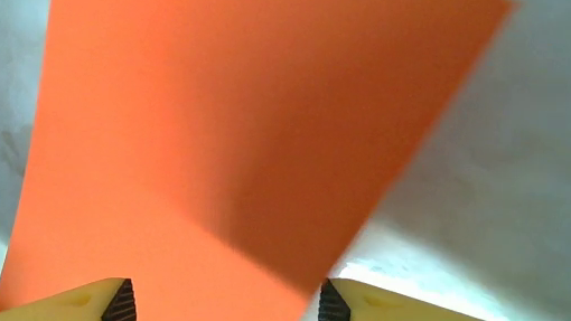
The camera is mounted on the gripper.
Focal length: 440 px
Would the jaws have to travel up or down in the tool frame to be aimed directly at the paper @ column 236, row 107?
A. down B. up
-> B
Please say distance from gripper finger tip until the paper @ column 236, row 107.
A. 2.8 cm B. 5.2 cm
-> B
